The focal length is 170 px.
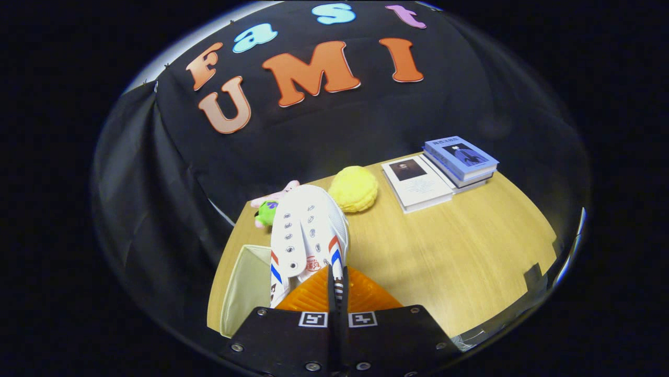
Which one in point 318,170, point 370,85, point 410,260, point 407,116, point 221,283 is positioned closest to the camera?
point 410,260

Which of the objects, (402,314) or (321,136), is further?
(321,136)

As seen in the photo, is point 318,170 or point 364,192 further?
point 318,170

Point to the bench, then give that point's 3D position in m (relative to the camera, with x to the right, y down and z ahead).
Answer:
(459, 251), at (0.285, 0.151, 0.311)

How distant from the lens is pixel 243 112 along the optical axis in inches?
23.62

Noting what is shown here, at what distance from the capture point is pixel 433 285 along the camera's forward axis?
27.6 cm

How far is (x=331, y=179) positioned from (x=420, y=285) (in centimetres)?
57.3

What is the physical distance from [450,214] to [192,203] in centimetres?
117.6

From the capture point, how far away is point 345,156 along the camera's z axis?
787mm

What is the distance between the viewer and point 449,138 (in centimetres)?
55.3

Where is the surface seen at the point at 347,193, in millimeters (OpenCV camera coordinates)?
(23, -7, 472)

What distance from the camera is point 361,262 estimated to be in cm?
38.2

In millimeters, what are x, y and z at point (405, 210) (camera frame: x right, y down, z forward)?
(194, 49, 471)

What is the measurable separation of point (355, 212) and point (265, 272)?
327mm

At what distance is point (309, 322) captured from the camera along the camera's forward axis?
59 millimetres

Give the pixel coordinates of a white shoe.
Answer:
(305,230)

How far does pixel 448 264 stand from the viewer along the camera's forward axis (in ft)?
0.985

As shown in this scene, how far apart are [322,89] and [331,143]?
0.945 ft

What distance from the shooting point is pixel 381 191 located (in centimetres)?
57.0
